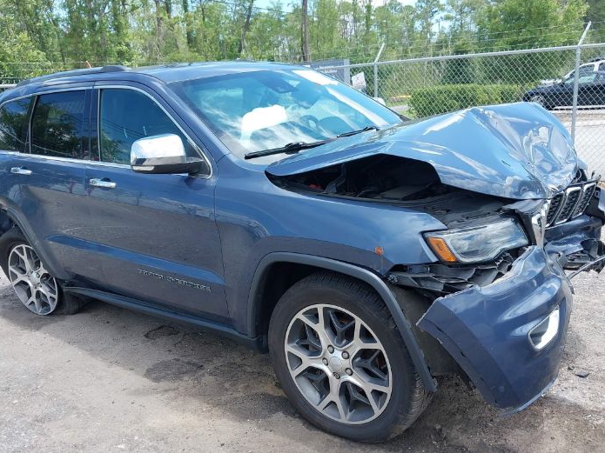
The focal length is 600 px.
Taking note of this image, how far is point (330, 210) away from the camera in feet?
9.46

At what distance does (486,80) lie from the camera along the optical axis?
48.0 ft

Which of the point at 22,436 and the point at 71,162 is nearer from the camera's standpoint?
the point at 22,436

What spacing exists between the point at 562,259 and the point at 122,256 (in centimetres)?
272

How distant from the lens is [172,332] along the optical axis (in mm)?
4635

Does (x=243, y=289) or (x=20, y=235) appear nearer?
(x=243, y=289)

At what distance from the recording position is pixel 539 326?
2630 mm

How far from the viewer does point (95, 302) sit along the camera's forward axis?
5.34 m

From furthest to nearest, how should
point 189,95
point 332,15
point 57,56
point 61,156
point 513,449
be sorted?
point 332,15, point 57,56, point 61,156, point 189,95, point 513,449

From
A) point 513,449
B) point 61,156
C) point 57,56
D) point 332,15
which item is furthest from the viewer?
point 332,15

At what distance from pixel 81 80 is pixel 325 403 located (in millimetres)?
2824

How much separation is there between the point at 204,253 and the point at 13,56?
25.4 m

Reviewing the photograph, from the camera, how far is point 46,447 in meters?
3.20

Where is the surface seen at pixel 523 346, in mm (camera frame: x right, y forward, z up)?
(946, 2571, -515)

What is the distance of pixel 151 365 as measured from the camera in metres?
4.10

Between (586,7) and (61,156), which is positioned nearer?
(61,156)

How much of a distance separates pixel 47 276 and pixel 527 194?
388cm

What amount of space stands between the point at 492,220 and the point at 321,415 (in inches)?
51.7

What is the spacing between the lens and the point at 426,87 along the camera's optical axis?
551 inches

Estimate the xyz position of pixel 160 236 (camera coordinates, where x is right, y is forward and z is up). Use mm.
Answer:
(-867, 3683, -64)

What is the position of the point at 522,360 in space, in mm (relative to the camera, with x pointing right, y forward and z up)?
(947, 2581, -577)

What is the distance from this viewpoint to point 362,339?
2.89 m

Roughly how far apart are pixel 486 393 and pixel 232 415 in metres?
1.48
